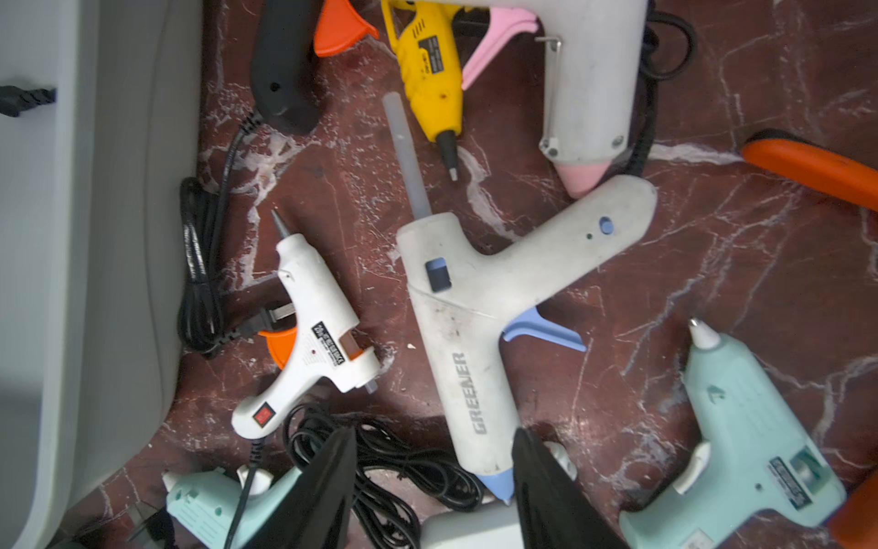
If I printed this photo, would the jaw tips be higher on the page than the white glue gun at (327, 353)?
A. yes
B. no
B.
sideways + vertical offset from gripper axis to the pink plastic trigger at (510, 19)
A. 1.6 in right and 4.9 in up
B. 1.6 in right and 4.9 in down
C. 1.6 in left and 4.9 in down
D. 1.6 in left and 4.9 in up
A.
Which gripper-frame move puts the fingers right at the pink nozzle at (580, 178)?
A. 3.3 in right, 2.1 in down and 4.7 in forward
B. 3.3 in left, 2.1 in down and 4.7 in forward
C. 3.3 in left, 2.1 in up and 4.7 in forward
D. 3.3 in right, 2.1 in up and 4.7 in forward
D.
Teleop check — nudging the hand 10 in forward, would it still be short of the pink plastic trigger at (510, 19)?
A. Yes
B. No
B.
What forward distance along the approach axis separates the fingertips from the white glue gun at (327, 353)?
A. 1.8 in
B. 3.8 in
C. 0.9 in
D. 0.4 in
B.
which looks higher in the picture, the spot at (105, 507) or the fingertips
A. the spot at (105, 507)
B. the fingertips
B.
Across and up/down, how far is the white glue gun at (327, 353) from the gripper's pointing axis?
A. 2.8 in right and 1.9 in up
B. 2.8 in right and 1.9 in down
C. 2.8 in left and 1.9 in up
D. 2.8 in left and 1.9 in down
D.
